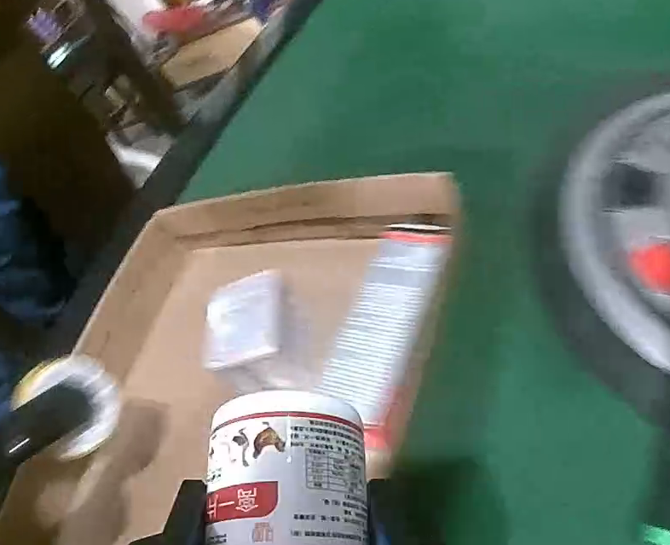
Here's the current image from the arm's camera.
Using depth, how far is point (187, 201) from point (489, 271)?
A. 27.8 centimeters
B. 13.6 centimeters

A

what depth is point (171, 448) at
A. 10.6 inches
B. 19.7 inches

A

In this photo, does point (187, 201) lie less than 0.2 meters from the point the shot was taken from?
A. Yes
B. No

B

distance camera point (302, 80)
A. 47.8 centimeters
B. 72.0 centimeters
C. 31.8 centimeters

A

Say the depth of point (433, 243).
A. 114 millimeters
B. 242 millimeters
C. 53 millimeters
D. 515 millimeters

B

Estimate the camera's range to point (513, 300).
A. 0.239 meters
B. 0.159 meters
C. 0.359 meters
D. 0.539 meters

A

